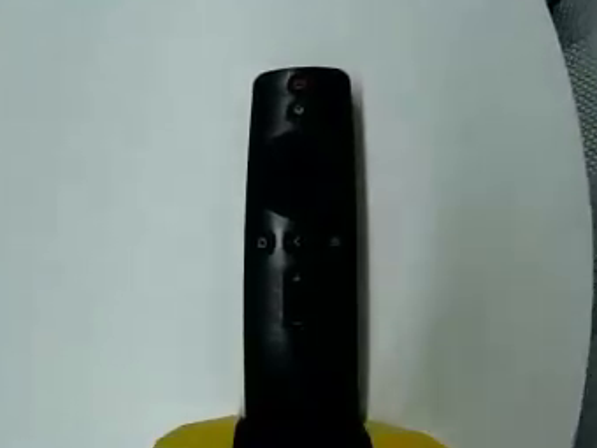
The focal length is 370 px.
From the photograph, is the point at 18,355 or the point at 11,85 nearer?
the point at 18,355

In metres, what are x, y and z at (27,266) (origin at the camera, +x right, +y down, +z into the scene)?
(-0.133, 0.020, 0.145)

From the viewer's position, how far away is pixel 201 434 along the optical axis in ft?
0.29

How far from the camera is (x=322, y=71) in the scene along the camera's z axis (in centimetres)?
11.9

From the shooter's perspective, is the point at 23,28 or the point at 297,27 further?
the point at 23,28

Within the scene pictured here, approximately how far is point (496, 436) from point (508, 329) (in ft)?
0.15

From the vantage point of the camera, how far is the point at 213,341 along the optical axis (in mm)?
133

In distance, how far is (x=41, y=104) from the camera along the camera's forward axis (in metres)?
0.16

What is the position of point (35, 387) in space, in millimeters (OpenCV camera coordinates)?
(-128, 78, 134)

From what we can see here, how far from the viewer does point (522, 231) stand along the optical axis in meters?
0.13

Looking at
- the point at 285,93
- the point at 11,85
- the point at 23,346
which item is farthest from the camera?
the point at 11,85

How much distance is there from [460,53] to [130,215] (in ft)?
0.54

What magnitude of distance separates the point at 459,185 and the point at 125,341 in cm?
14.9

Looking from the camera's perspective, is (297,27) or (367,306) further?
(297,27)

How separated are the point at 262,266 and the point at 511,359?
0.10 metres

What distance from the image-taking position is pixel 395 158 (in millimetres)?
141

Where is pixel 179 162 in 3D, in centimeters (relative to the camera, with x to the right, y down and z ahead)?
(-4.9, -2.6, 14.8)

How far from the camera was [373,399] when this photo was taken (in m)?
0.12

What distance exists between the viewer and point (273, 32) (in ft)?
0.52

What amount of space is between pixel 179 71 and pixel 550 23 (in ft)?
0.65

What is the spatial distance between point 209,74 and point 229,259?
3.29 inches

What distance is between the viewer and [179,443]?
8.4 centimetres

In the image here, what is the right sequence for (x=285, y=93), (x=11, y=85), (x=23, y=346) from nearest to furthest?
(x=285, y=93) < (x=23, y=346) < (x=11, y=85)
